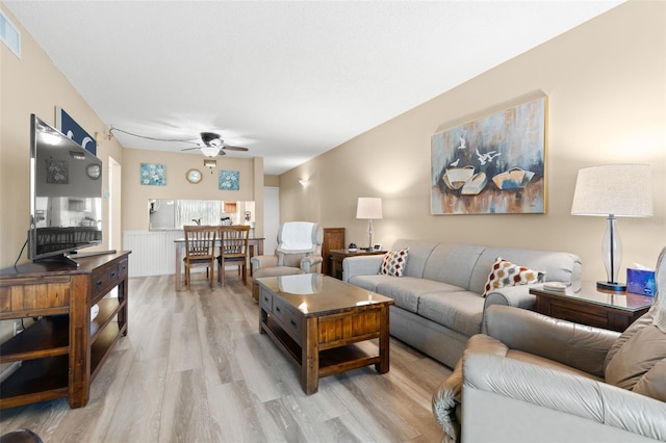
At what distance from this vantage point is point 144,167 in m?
5.91

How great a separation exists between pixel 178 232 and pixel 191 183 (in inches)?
40.2

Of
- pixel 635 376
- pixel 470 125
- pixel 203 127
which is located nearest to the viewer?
pixel 635 376

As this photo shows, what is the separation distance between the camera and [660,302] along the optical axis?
109 centimetres

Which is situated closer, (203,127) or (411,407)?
(411,407)

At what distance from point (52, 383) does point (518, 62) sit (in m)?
3.95

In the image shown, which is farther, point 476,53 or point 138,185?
point 138,185

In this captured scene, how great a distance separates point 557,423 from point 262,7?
8.13 ft

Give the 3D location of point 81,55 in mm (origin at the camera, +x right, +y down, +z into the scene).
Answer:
(-2076, -1371, 2557)

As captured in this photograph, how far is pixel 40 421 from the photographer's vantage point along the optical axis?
159 cm

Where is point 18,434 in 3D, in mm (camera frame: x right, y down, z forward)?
(-873, 590, 859)

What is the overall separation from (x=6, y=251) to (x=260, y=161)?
4.93 m

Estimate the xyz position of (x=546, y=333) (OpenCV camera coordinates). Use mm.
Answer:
(977, 511, 1414)

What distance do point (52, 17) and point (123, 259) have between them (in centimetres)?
179

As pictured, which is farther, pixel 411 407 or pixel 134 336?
pixel 134 336

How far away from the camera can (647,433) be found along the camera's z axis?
761 mm

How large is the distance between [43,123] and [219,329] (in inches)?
81.2

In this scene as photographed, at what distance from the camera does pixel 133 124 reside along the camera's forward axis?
14.3 ft

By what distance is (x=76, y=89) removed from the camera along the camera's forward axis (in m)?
3.22

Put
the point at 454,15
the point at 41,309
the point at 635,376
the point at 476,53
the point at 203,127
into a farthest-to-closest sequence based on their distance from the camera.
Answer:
the point at 203,127 > the point at 476,53 > the point at 454,15 > the point at 41,309 > the point at 635,376

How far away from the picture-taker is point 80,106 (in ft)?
11.1

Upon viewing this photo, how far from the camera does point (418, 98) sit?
348 cm

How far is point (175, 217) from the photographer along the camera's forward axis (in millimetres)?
6234
